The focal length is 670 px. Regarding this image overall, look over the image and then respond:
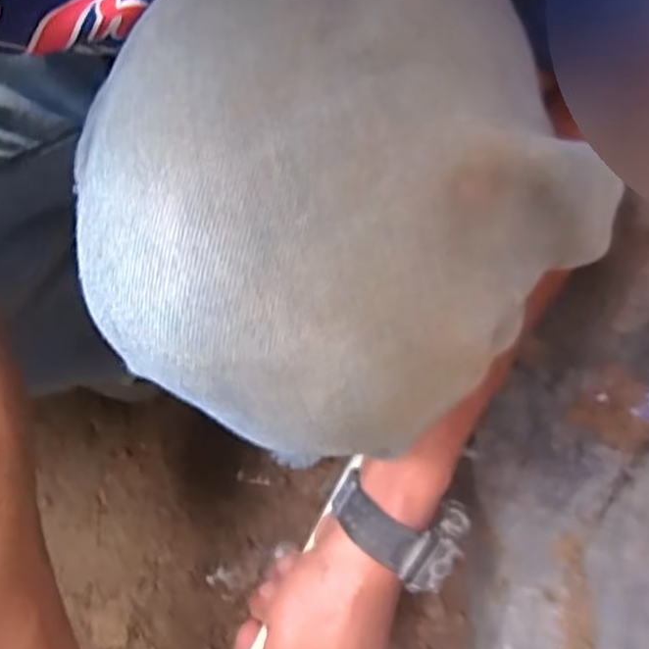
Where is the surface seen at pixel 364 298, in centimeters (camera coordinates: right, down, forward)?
(0.9, -0.6, 15.8)

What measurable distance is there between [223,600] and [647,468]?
1.133 feet

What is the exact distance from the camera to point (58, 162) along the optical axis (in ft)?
1.108

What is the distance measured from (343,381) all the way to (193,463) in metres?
0.423

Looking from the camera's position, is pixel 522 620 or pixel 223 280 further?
pixel 522 620

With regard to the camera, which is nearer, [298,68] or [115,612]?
[298,68]

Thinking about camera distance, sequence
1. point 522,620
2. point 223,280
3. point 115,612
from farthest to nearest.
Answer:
point 115,612 → point 522,620 → point 223,280

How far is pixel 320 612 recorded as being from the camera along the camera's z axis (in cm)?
34.1

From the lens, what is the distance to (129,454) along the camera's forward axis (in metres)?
0.547

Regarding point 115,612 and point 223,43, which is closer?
point 223,43

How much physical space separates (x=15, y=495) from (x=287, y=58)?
7.31 inches

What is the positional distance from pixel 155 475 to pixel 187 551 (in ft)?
0.215

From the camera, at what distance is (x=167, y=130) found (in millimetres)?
161

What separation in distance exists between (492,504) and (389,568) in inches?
3.81

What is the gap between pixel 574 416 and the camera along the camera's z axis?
356 mm

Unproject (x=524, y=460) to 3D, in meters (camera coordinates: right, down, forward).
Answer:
(0.116, 0.078, 0.388)

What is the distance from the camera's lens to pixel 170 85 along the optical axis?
0.171m

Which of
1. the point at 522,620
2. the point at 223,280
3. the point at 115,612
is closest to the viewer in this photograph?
the point at 223,280

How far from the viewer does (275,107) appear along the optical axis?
0.513ft

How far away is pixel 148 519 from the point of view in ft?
1.740

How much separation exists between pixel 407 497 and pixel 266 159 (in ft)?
0.778

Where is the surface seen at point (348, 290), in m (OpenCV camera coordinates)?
(0.006, -0.008, 0.157)

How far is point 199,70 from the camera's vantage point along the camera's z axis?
0.551 feet
